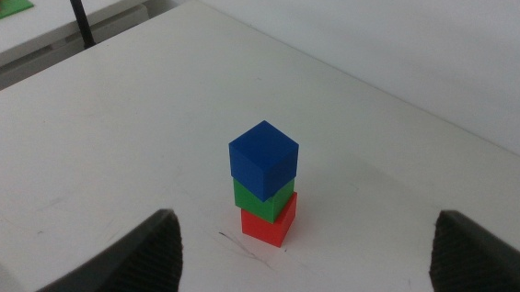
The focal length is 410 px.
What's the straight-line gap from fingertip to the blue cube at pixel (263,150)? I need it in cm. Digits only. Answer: 27.1
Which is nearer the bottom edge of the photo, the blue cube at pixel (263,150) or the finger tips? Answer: the finger tips
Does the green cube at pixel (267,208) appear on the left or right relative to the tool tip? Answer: left
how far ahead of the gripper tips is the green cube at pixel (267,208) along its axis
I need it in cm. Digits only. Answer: 27.7
